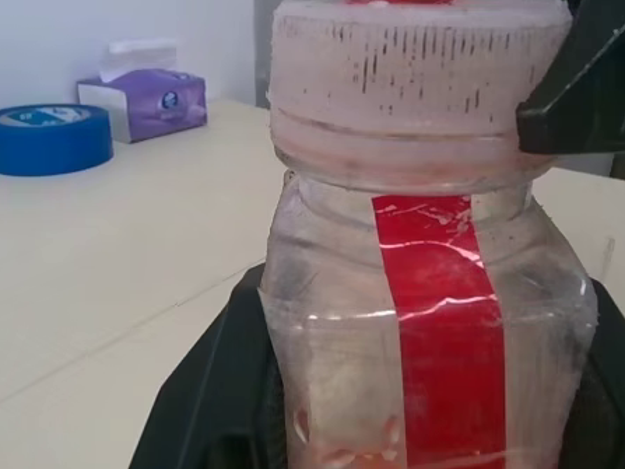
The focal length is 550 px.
Q1. Compute the depth of the point at (532, 165) in camera coordinates. [centimeters] Answer in JSON.
A1. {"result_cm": 6.4}

Q2. farther from camera: the point at (213, 128) or the point at (232, 375)? Answer in JSON.
A2. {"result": "point at (213, 128)"}

Q3. How far does the camera sit from the point at (418, 137) (centimeters)? Answer in JSON.
A3. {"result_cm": 6.0}

Q4. Does the point at (360, 146) fall at a range of less than 11cm from the camera? Answer in JSON.
A4. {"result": true}

Q5. Guess how far the point at (589, 300) is from the lens. [centimeters] Answer in JSON.
A5. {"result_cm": 6.4}

